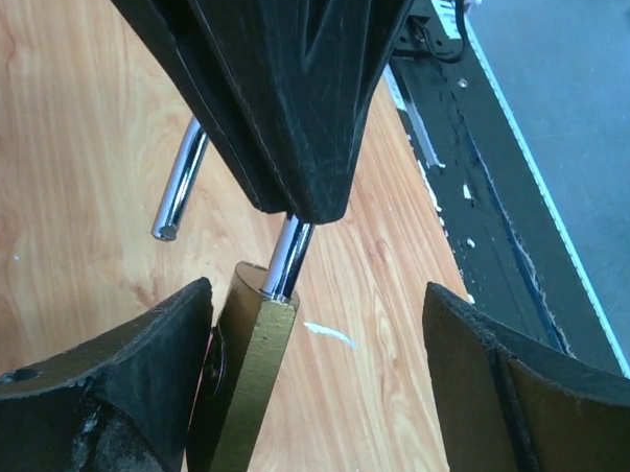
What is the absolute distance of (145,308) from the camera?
0.742 feet

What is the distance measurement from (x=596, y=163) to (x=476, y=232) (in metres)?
0.192

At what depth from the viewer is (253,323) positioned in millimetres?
100

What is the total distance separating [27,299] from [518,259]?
318 mm

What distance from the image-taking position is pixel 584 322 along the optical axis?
1.124ft

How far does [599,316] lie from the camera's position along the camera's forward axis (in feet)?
1.158

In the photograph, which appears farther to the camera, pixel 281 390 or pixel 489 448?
pixel 281 390

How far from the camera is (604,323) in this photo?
353 millimetres

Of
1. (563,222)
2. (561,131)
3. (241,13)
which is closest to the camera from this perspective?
(241,13)

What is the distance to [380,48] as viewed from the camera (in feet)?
0.307

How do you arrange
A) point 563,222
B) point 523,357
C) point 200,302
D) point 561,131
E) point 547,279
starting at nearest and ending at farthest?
point 523,357
point 200,302
point 547,279
point 563,222
point 561,131

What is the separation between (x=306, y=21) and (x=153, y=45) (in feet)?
0.085

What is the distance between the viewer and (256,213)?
0.888 feet

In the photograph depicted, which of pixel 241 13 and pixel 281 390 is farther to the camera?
pixel 281 390

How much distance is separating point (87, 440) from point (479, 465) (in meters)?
0.077

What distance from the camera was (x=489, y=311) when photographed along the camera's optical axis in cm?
31.3

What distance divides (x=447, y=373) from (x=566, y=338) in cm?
26.2

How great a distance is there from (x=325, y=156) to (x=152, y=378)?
0.059 metres

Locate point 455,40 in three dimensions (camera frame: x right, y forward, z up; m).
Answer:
(0.128, 0.410, 0.179)

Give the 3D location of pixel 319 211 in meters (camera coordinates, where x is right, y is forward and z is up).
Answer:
(0.001, 0.094, 0.005)

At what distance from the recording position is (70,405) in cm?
6.4

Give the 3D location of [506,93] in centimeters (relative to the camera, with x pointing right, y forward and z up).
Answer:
(17.8, 41.7, 13.3)

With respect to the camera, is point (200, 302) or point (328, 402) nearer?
point (200, 302)
